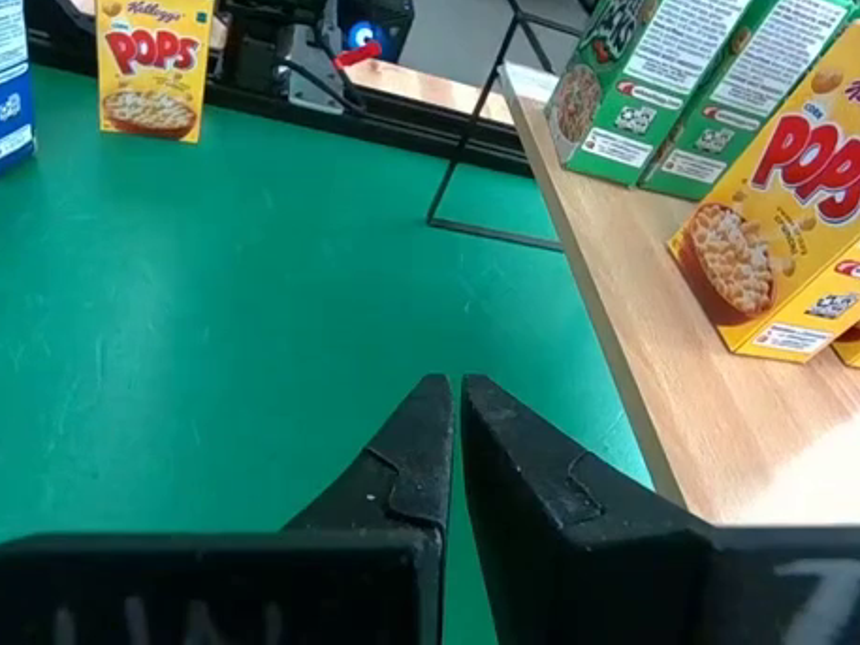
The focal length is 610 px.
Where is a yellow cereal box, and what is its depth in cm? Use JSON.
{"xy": [155, 2], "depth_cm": 40.6}
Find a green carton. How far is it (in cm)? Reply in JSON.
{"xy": [668, 8], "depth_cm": 27.3}
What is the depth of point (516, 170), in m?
0.62
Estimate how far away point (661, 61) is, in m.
0.29
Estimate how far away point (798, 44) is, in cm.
28.9
